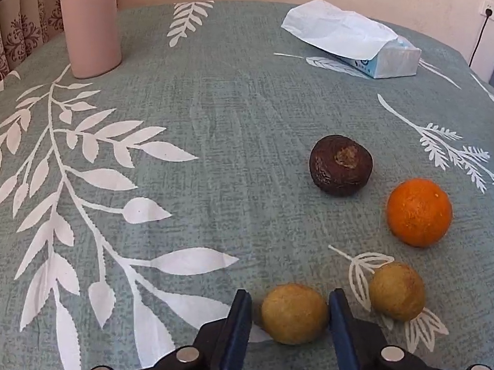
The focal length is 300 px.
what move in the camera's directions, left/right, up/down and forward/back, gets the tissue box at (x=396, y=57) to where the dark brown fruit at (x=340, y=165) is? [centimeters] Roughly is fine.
10 centimeters left, 16 centimeters down and 12 centimeters back
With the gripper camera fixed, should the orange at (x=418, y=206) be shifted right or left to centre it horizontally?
left
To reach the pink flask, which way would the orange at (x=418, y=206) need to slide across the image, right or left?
left
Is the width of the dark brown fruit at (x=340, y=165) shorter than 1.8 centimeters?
no
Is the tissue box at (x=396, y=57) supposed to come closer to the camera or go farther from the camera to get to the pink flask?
closer
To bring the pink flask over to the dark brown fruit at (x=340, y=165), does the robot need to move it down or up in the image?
down
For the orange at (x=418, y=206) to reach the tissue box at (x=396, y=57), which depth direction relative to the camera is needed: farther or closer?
farther
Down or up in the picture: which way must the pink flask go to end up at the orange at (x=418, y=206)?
down
